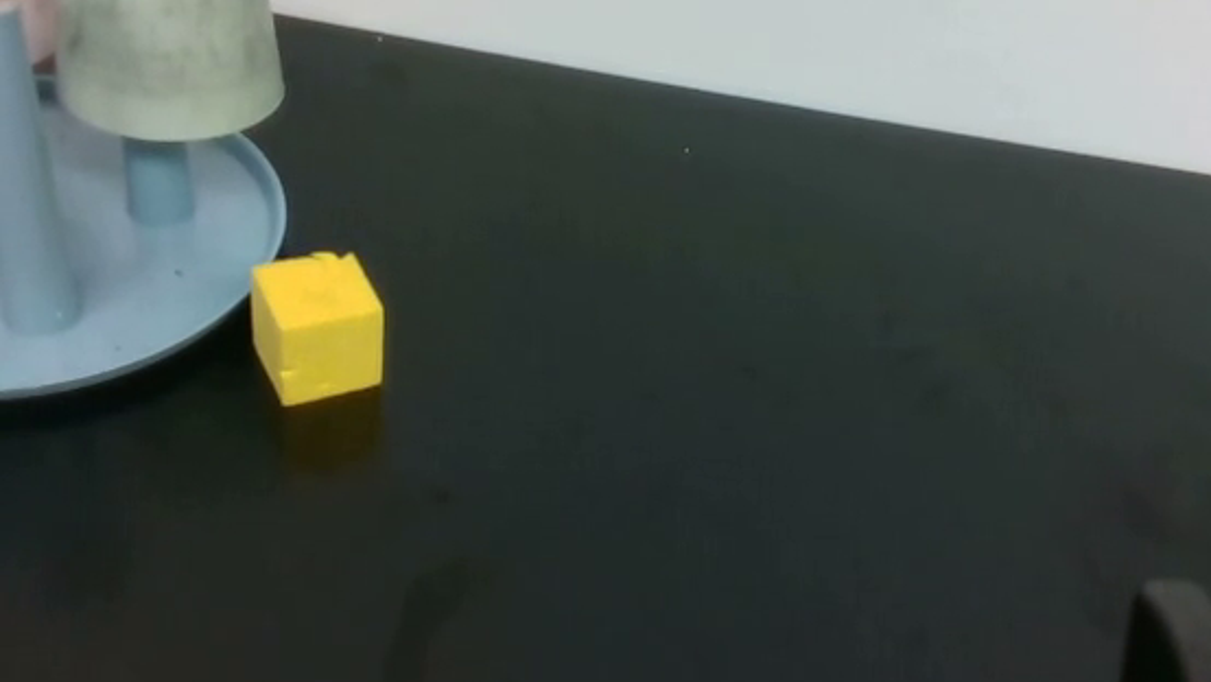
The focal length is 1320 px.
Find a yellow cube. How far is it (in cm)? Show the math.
Location: (318, 311)
Endpoints: (306, 256), (331, 396)
Size in pixels = √((331 - 306)² + (396 - 256)²) = 142 px
Actual size ≈ 4.1 cm
Distance = focal length × actual size / size in pixels = 1320 × 4.1 / 142 = 38.1 cm
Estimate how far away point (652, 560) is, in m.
0.35
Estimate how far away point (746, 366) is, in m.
0.42
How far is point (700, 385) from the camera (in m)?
0.41
